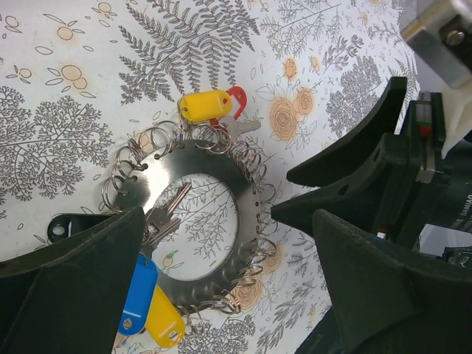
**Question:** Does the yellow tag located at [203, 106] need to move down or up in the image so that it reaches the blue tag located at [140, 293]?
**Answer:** down

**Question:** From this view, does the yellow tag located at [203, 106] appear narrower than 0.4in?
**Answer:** no

